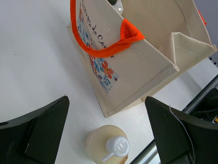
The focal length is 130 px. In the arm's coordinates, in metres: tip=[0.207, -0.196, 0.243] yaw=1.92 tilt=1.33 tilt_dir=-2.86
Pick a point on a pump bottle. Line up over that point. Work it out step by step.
Pump bottle: pixel (99, 145)
Where the gripper would land: (84, 127)
Gap right in the image ≈ 0.016 m
Gap up in the image ≈ -0.045 m
Image right, in the arm's axes = (cos(yaw), sin(yaw)) = (cos(1.92), sin(1.92)) = (-0.342, 0.940)
Image up, in the arm's axes = (-sin(yaw), cos(yaw)) = (-0.940, -0.342)
Move = gap right × image right + gap up × image up = 0.016 × (-0.342, 0.940) + (-0.045) × (-0.940, -0.342) = (0.037, 0.030) m
Target = tip + move = (0.207, -0.196) + (0.037, 0.030) = (0.244, -0.166) m
Length of the move = √(0.037² + 0.030²) = 0.048 m
Lined up before moving (within 0.02 m)? 0.048 ≥ 0.02, so no
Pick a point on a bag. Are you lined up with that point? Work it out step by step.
Bag: pixel (143, 65)
Where the gripper would land: (84, 127)
Gap right in the image ≈ 0.056 m
Gap up in the image ≈ 0.063 m
Image right, in the arm's axes = (cos(yaw), sin(yaw)) = (cos(1.92), sin(1.92)) = (-0.342, 0.940)
Image up, in the arm's axes = (-sin(yaw), cos(yaw)) = (-0.940, -0.342)
Move = gap right × image right + gap up × image up = 0.056 × (-0.342, 0.940) + 0.063 × (-0.940, -0.342) = (-0.078, 0.031) m
Target = tip + move = (0.207, -0.196) + (-0.078, 0.031) = (0.129, -0.165) m
Length of the move = √((-0.078)² + 0.031²) = 0.084 m
Lined up (within 0.02 m)? 0.084 ≥ 0.02, so no
